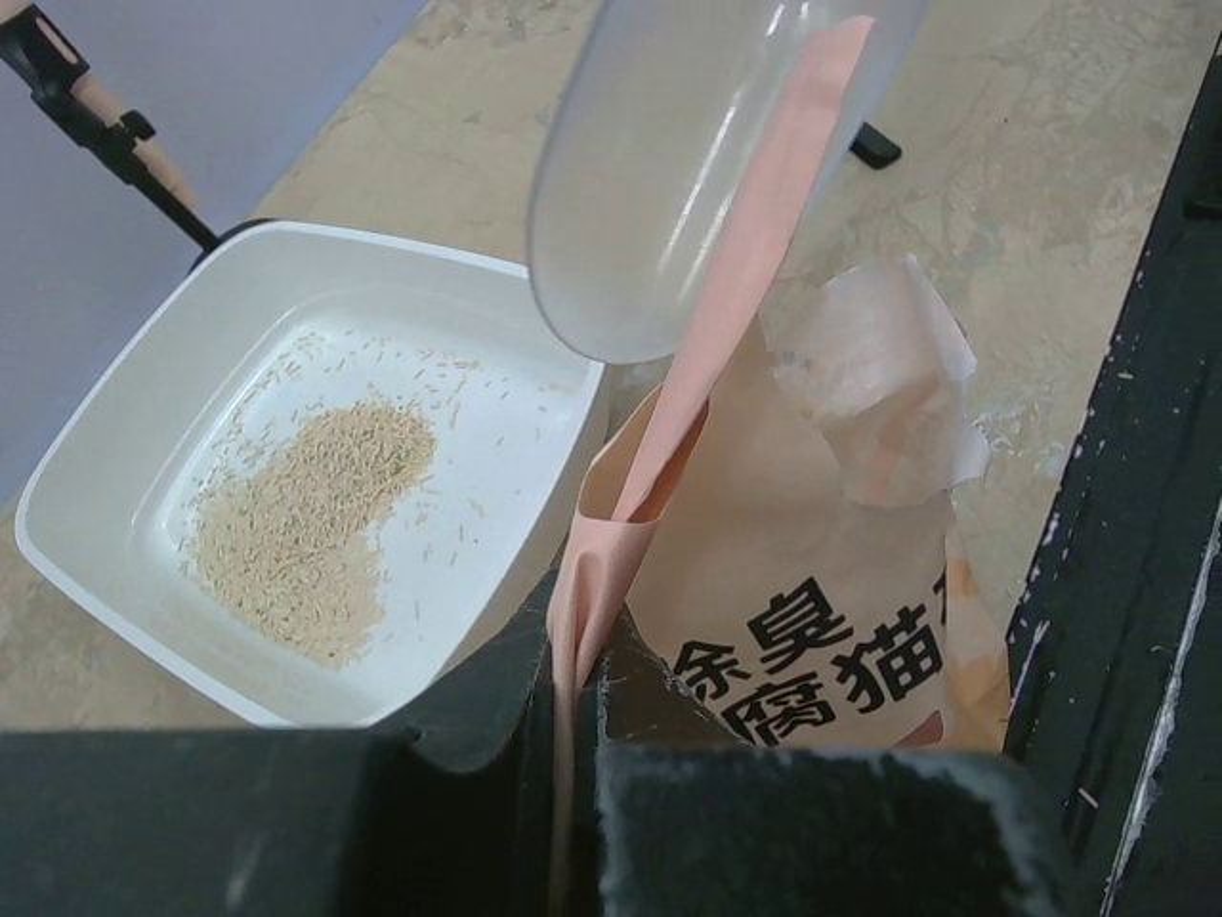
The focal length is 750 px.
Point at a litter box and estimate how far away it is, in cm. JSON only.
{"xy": [294, 319], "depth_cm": 57.8}
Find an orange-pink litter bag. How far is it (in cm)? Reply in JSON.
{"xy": [766, 514], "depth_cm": 15.1}
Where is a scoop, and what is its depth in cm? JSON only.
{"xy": [676, 81], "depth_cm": 15.4}
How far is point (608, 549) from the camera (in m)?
0.092
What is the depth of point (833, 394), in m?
0.168
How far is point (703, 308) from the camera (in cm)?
9.3
